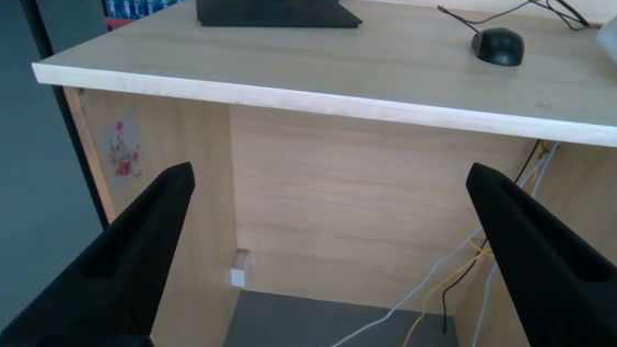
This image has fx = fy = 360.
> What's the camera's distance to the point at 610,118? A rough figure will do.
approx. 31 centimeters
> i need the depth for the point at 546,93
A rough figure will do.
approx. 35 centimeters
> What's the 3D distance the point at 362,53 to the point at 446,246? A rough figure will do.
approx. 75 centimeters
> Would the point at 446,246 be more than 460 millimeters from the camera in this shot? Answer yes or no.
yes
